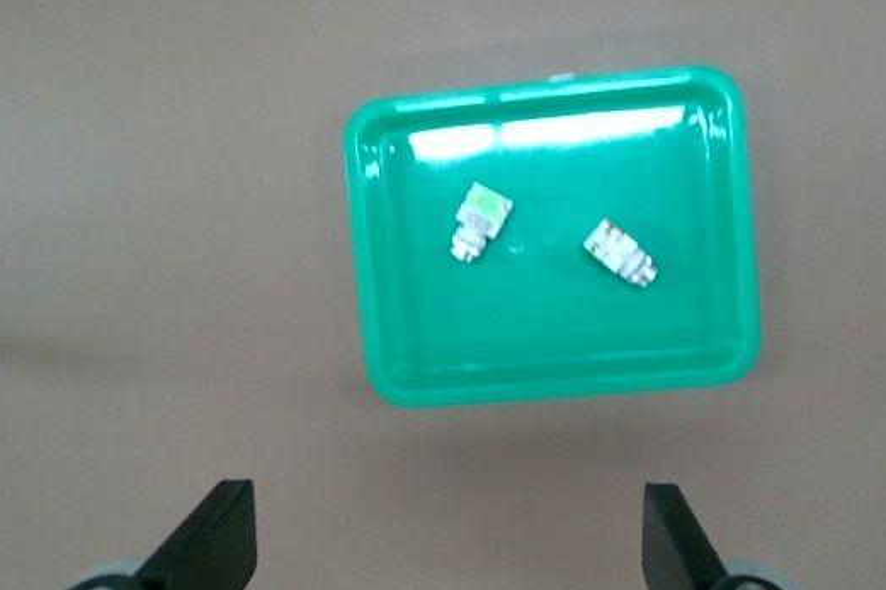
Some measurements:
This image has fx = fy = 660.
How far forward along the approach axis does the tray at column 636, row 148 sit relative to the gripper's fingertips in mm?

About 414 mm

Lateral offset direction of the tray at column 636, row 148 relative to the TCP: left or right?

Right

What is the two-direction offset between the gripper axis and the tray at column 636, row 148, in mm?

Right: 133 mm / up: 112 mm

